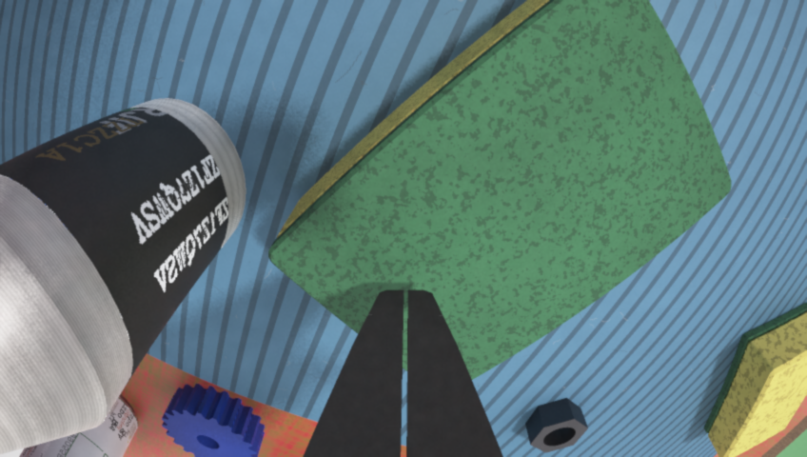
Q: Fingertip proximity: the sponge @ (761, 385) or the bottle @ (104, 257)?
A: The bottle.
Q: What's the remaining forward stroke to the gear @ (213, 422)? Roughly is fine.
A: Approx. 2 centimetres.
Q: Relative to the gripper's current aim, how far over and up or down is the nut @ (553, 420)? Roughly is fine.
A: 7 centimetres to the right and 10 centimetres down.
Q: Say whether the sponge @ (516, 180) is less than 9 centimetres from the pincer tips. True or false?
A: True.
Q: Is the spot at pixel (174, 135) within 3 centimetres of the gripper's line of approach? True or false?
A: False.
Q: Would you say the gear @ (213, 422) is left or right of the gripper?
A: Left.
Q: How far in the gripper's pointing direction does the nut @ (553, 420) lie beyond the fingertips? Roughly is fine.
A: Approx. 3 centimetres.
